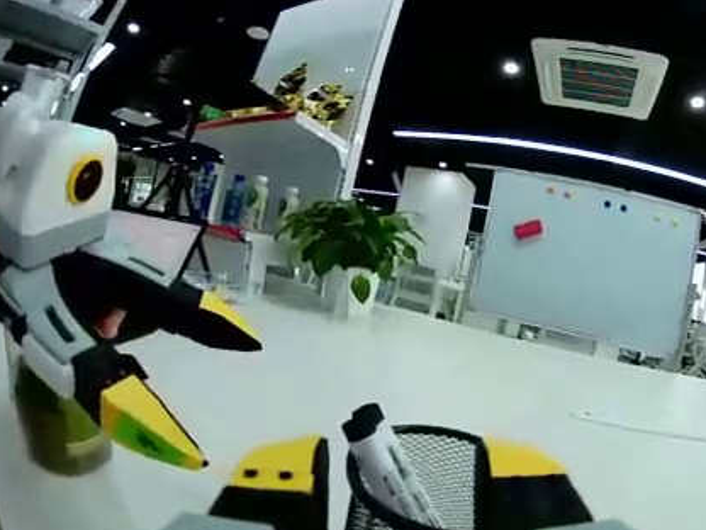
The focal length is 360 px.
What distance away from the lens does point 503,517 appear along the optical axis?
0.060m

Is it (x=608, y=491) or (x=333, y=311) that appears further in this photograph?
(x=333, y=311)

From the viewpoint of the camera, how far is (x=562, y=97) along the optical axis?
2.279m

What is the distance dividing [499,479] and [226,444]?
26.6 cm

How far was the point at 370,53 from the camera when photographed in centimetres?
120.2

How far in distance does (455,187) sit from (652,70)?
373.5 centimetres

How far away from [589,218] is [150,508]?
142.7 cm

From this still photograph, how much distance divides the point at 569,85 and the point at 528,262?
6.026ft

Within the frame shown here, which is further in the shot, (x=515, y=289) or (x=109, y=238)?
(x=515, y=289)

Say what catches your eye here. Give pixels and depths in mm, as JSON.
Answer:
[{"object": "whiteboard", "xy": [586, 274], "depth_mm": 1114}]

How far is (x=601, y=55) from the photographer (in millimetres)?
1569

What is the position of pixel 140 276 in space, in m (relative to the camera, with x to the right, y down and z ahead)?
(-0.128, 0.006, 0.186)

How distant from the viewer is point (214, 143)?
4.470ft

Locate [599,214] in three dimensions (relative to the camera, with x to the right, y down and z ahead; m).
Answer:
(0.909, -0.194, 1.092)

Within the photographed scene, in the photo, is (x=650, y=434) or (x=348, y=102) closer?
(x=650, y=434)

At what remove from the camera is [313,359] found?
545 millimetres

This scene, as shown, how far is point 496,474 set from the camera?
0.244ft

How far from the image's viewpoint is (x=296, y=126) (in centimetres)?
102.2
